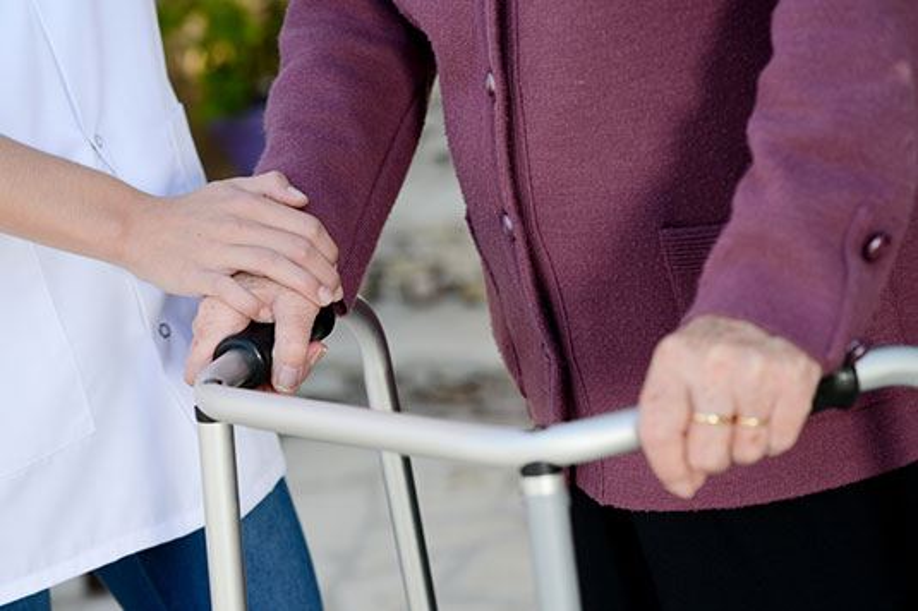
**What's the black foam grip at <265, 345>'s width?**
Roughly 0.04 m.

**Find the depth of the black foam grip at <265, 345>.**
Roughly 1.91 m.

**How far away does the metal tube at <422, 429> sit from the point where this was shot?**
Roughly 1.62 m.

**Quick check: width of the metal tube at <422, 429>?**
Roughly 0.02 m.

